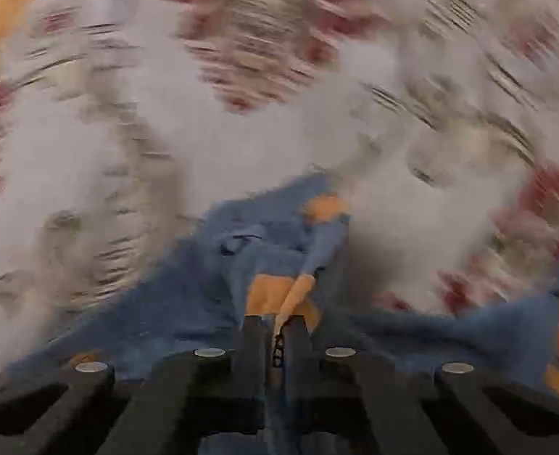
closer one (the surface at (145, 183), the surface at (249, 412)): The surface at (249, 412).
the surface at (123, 63) vs the surface at (309, 390) farther: The surface at (123, 63).
line length the surface at (552, 47) to the surface at (123, 63): 10 in.
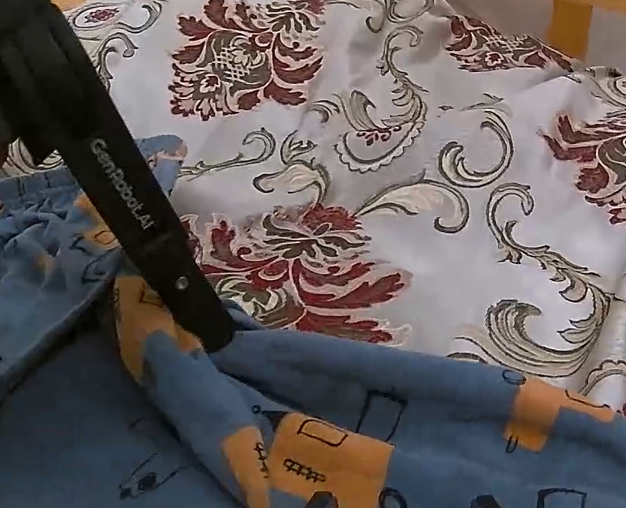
closer one (the surface at (611, 175), the surface at (195, 494)): The surface at (195, 494).
the surface at (382, 276) vs the surface at (560, 193) farther: The surface at (560, 193).
line length the surface at (597, 450) to the surface at (560, 193): 9 in.
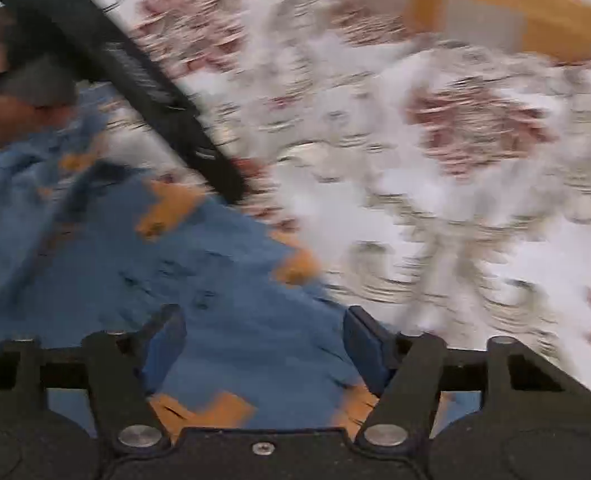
closer one (the surface at (578, 158), the surface at (296, 416)): The surface at (296, 416).
the surface at (249, 204) vs the surface at (510, 92) farther: The surface at (510, 92).
line length the surface at (296, 416) to the surface at (249, 204): 7 in.
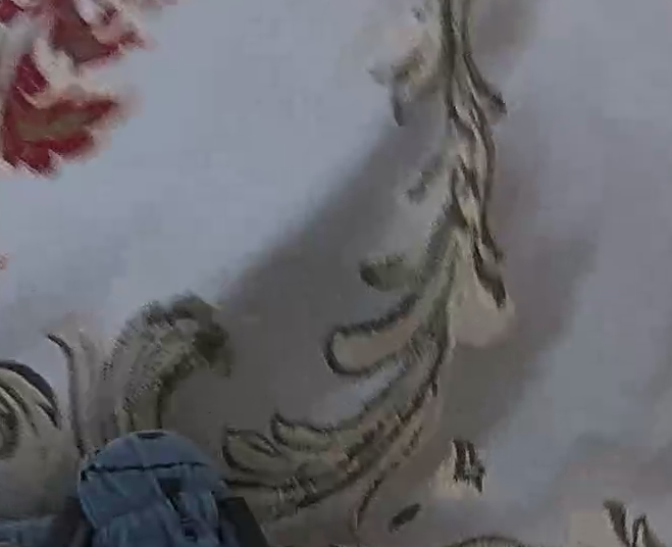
the surface at (14, 20) vs the surface at (7, 376) farther: The surface at (14, 20).
line length the surface at (420, 335) to the surface at (14, 20): 6 in.
